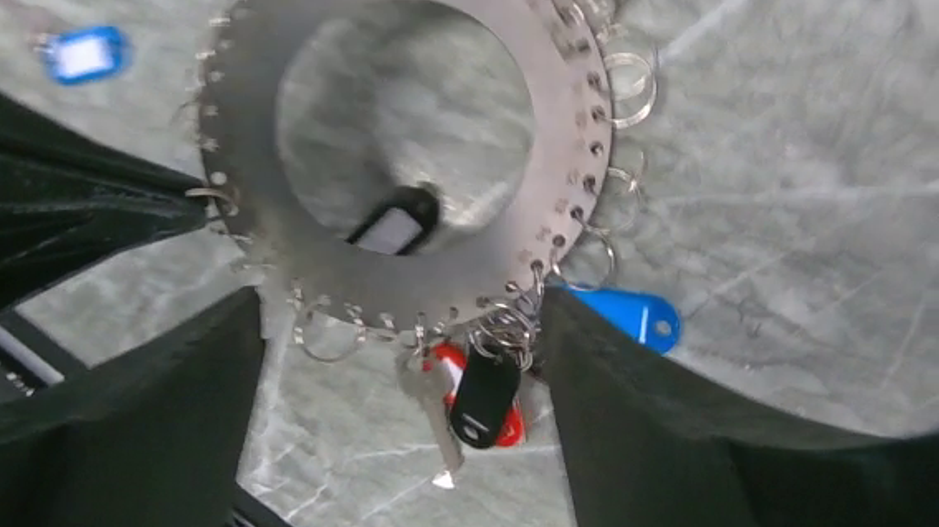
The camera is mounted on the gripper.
Relative to the gripper's fingertips, which is closer, the red tag at (452, 357) or the blue tag at (85, 55)?
red tag

right or left: where does the red tag at (452, 357) have to go to get to the blue-tagged key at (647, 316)?
right

Which way, up or down in the image, would the blue tag at (85, 55) have to slide to end up at the blue-tagged key?
down

